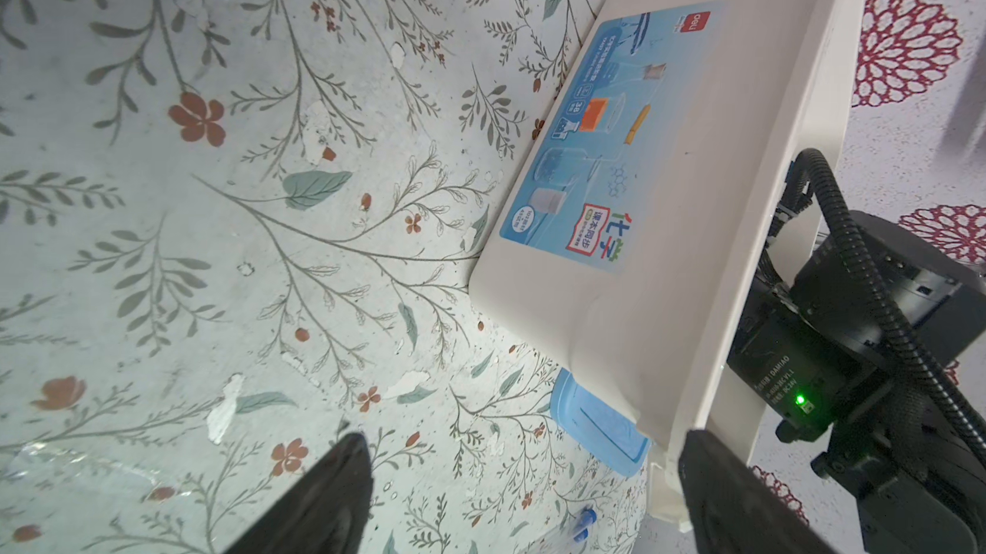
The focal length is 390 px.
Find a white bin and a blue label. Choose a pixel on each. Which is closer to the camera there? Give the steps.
White bin: pixel (634, 315), depth ≈ 19.2 cm
Blue label: pixel (579, 209), depth ≈ 24.2 cm
Compare the depths: 19.2 < 24.2
Closer to the camera: white bin
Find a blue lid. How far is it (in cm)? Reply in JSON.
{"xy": [602, 430], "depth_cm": 48.5}
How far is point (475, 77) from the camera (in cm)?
25.4
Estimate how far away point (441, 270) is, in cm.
26.4
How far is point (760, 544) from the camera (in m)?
0.061
